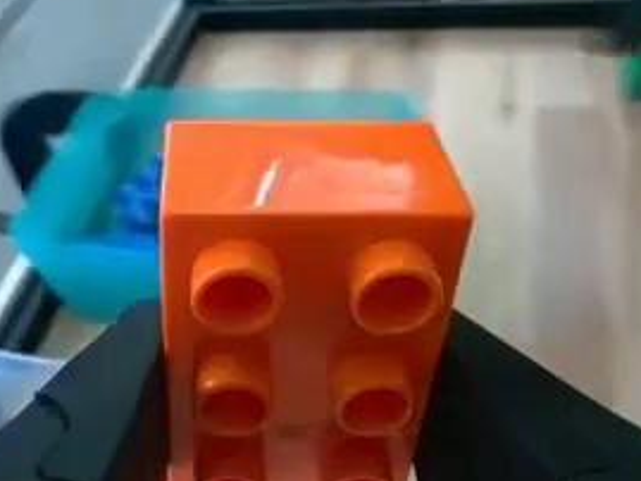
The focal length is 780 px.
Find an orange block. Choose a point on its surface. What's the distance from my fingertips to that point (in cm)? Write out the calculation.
Where the fingertips would meet: pixel (289, 342), depth: about 11.0 cm
Orange block: pixel (315, 210), depth: about 7.8 cm
Ahead = object depth - fingertip depth = 7.8 - 11.0 = -3.2 cm
Right of the fingertips: about 0.0 cm
Down from the fingertips: about -1.9 cm
Distance = sqrt(ahead^2 + right^2 + down^2) = sqrt((-3.2)^2 + 0.0^2 + (-1.9)^2) = 3.7 cm
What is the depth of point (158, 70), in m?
0.550
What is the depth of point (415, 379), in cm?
8.7
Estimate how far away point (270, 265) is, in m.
0.078
